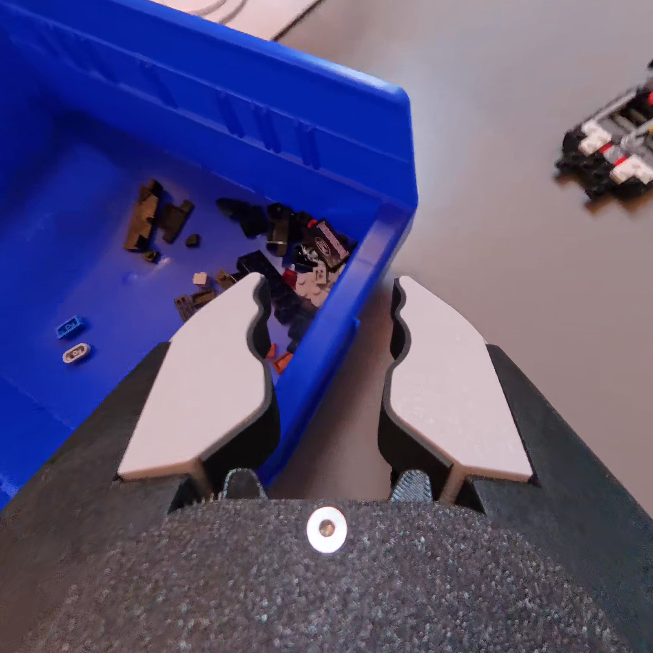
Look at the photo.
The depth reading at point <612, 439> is 16.7 cm.
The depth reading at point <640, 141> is 18.1 cm.
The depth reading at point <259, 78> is 12.8 cm.
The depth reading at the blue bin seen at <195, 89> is 15.5 cm.
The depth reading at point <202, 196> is 22.2 cm.
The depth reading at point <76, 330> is 21.3 cm.
